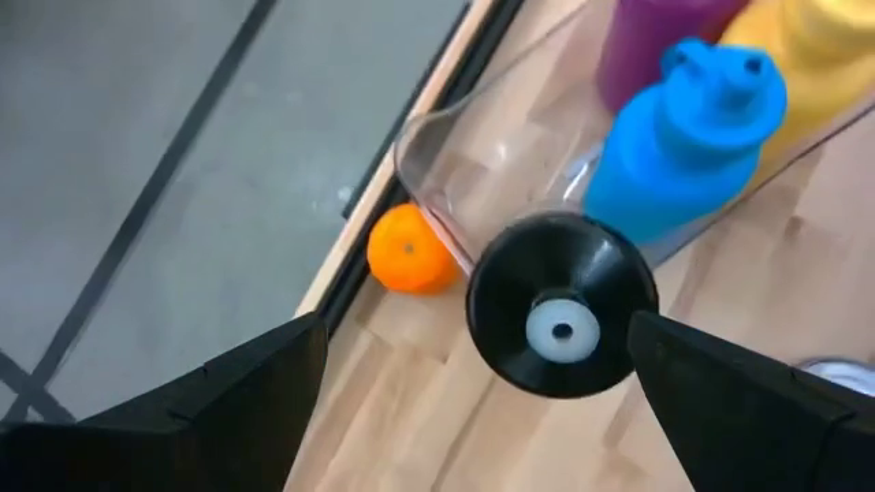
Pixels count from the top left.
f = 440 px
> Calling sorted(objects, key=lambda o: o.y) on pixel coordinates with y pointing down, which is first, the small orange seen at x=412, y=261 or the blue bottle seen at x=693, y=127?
the blue bottle
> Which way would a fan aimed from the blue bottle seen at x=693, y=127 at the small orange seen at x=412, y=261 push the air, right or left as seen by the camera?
left
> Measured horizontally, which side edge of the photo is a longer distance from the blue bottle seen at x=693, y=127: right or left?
left
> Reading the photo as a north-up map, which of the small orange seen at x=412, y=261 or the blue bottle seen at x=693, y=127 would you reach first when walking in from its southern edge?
the small orange
